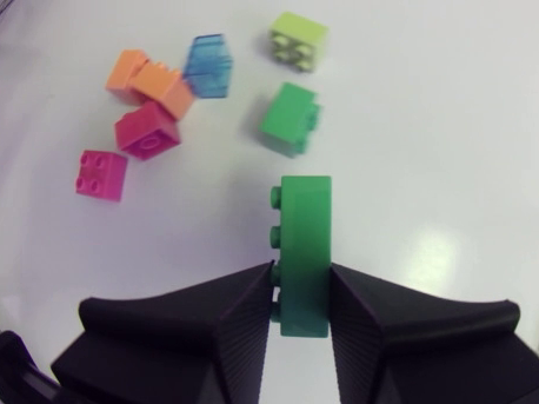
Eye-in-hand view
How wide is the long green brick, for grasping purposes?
roughly 0.8 inches
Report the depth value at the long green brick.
roughly 4.0 inches
